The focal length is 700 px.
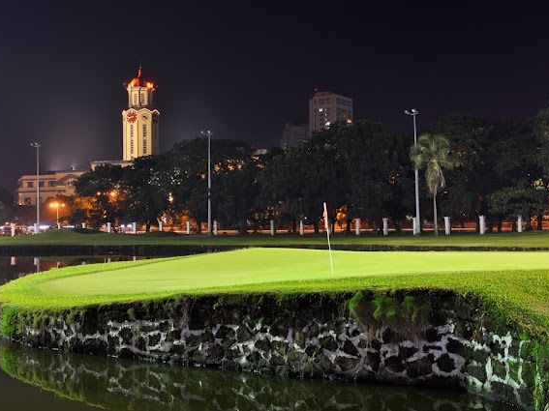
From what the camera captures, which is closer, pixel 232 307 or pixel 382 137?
pixel 232 307

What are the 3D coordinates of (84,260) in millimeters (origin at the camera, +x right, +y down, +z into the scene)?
(-12711, 3697, 46791)

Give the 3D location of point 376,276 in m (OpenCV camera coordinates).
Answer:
(2.25, 1.56, 15.54)

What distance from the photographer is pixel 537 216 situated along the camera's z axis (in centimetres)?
6925

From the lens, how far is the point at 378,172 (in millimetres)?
72193

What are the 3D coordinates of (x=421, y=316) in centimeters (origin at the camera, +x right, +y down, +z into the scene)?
(231, 175, 1104)

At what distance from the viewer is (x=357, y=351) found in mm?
11439

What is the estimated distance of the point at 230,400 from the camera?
35.9 ft

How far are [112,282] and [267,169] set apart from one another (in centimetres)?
5803

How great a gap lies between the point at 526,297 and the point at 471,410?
209 centimetres

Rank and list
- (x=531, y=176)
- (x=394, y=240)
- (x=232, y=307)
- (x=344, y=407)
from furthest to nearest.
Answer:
(x=531, y=176), (x=394, y=240), (x=232, y=307), (x=344, y=407)

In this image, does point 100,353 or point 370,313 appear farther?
point 100,353

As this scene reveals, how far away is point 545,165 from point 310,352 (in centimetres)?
5848

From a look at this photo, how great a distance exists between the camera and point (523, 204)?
65778mm

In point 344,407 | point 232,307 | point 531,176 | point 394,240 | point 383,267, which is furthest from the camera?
point 531,176

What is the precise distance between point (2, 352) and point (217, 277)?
6452mm

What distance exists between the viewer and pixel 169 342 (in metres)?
13.0

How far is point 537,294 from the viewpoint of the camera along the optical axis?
444 inches

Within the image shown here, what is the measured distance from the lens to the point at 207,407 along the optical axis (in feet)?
35.3

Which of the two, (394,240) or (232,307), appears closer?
(232,307)

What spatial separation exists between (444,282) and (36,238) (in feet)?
217

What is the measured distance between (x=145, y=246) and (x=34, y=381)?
47266 millimetres

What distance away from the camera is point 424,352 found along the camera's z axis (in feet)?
36.0
